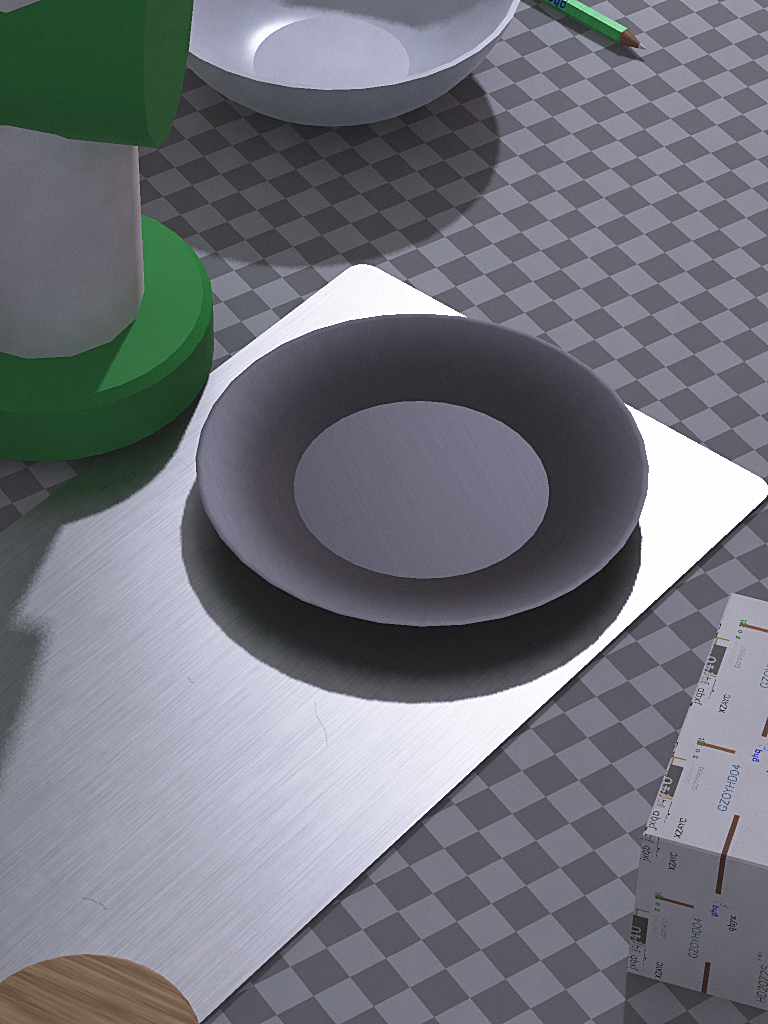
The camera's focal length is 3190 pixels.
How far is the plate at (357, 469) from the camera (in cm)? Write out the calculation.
Physical span ≈ 18.5 cm
Edge pixels: (196, 469), (648, 469)
Apparent span = 648 - 196 = 452 px
Depth = focal length * physical span / apparent span = 3190 * 18.5 / 452 = 130.6 cm
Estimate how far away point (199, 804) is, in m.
1.203
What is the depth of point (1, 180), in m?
1.265
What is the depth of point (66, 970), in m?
1.000
